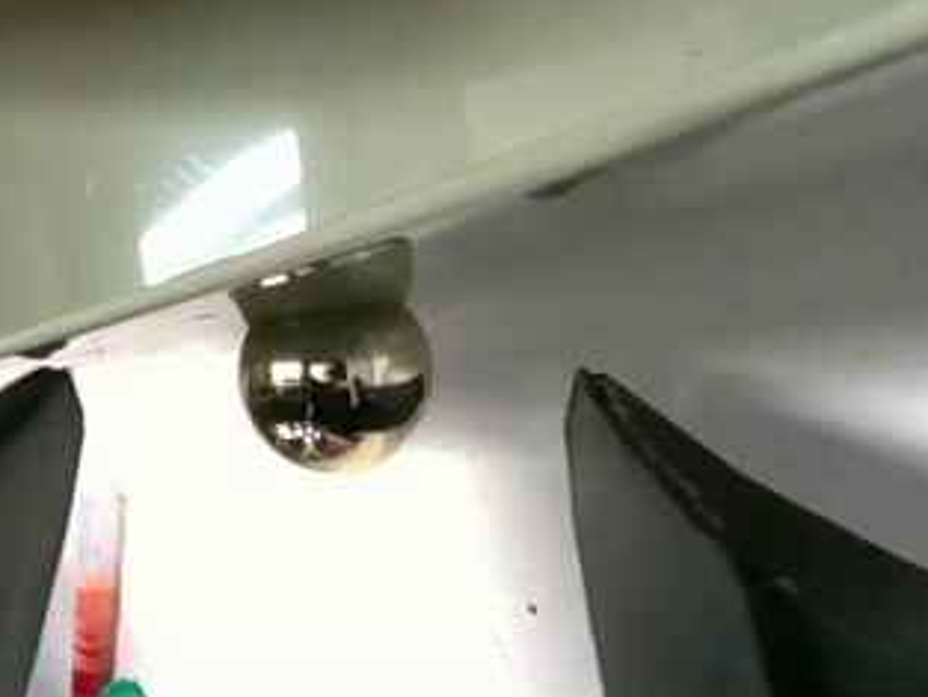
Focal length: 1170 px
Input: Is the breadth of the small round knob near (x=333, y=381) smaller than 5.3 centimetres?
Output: yes
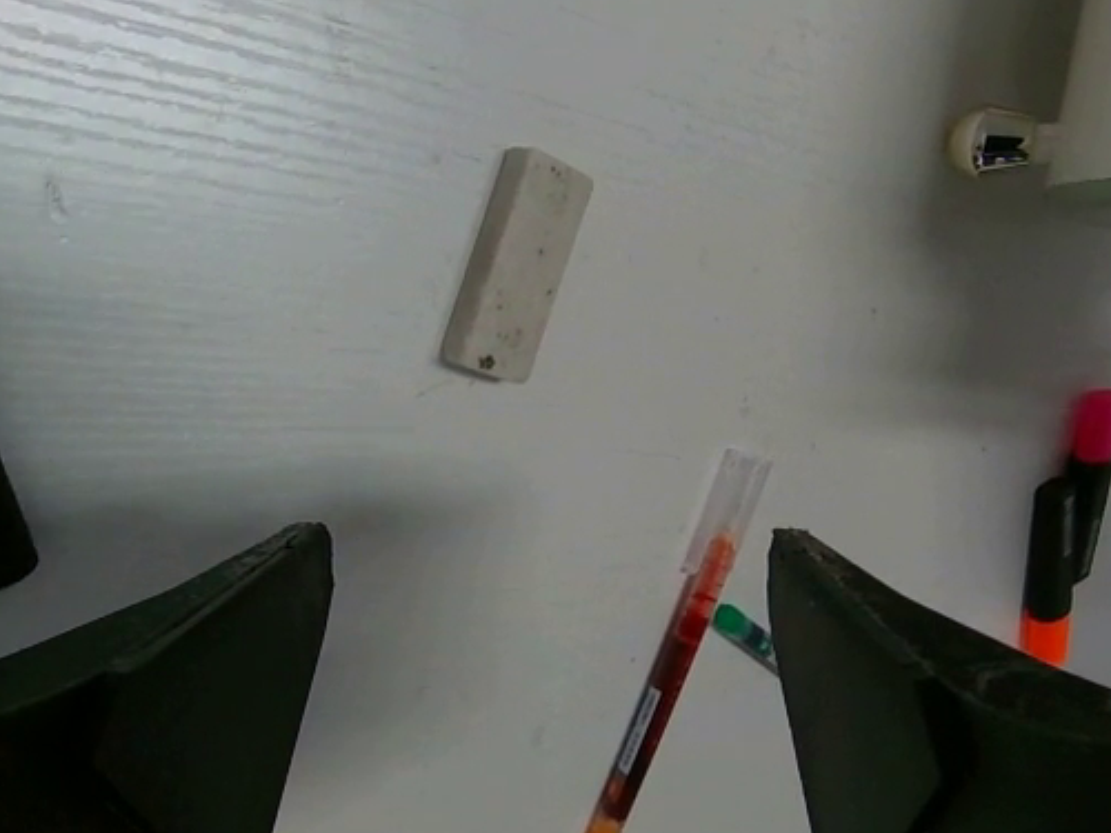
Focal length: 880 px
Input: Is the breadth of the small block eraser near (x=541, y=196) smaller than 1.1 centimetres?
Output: no
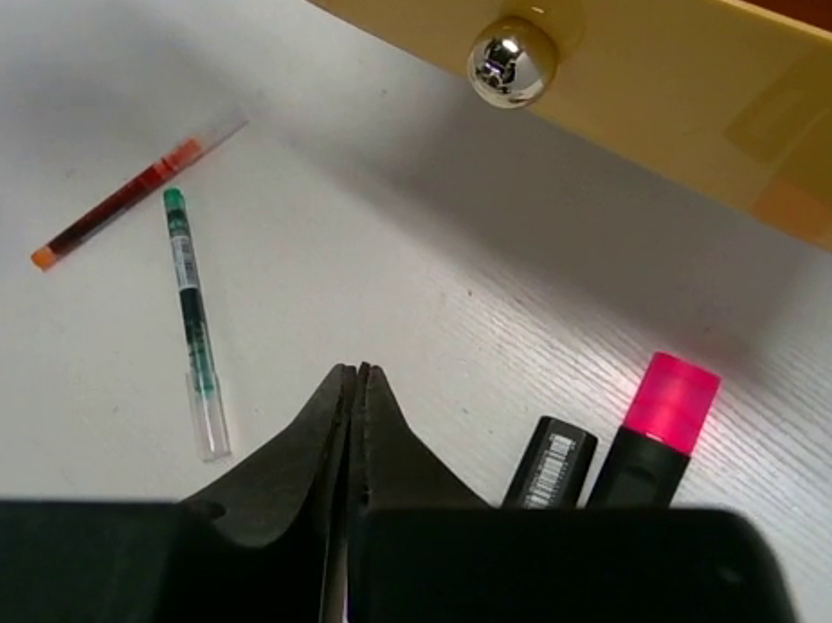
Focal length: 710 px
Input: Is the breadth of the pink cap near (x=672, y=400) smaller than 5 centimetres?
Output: yes
